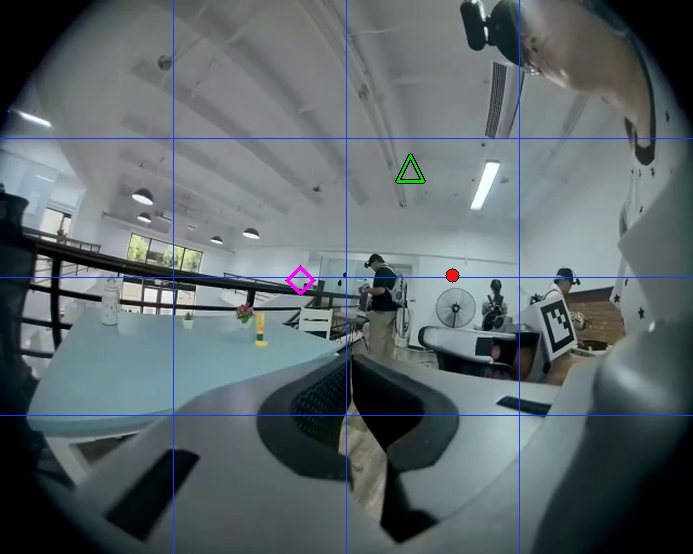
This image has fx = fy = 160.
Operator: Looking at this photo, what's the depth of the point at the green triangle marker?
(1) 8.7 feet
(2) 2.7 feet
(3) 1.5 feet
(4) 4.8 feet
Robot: (1) 8.7 feet
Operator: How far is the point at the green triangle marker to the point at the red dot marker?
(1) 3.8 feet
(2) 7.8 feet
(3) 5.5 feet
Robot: (2) 7.8 feet
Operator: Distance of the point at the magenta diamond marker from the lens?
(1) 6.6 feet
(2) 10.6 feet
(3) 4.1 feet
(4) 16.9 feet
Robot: (4) 16.9 feet
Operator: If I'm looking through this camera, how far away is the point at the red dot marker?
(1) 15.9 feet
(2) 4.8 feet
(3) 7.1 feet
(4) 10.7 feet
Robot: (4) 10.7 feet
